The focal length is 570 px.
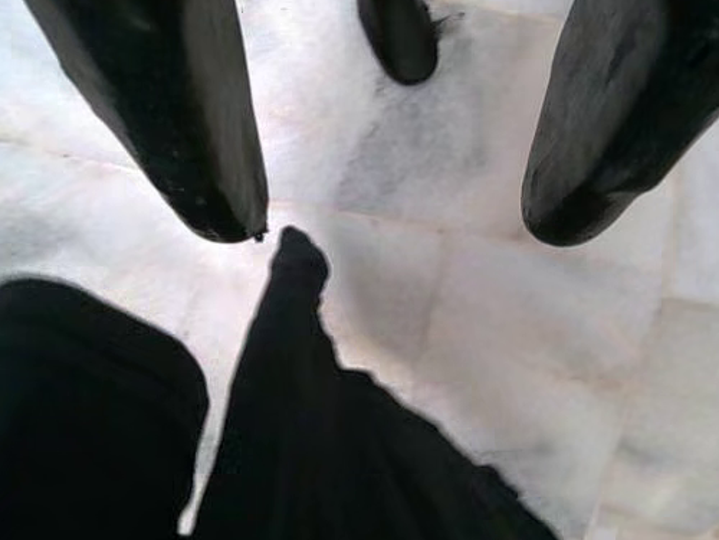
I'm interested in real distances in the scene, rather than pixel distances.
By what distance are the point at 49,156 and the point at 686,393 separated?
30.50 inches

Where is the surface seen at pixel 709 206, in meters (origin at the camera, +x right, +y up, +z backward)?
(0.399, 0.072, -0.637)

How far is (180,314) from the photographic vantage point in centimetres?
65.0

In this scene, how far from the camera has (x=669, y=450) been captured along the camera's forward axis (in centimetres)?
68.3

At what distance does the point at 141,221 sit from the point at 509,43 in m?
0.440

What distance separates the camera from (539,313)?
65.3cm

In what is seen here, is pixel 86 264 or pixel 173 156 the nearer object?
pixel 173 156

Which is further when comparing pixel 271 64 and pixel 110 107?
pixel 271 64

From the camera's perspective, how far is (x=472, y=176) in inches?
24.76

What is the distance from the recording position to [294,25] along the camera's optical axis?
0.602 metres

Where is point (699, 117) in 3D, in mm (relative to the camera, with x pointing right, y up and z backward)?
(41, 19, -68)

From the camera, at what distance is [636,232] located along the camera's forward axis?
2.103 ft

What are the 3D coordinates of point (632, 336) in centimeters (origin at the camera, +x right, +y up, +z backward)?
(31.9, -7.7, -66.0)

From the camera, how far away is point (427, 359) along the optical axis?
2.160 feet

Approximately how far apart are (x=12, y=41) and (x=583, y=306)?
0.679m

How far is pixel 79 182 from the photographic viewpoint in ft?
2.070

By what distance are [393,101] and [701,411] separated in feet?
1.701

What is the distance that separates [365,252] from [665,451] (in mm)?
439

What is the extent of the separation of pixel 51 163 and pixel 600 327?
2.093 ft

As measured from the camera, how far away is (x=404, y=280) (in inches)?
25.41

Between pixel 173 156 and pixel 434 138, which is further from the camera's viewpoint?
pixel 434 138
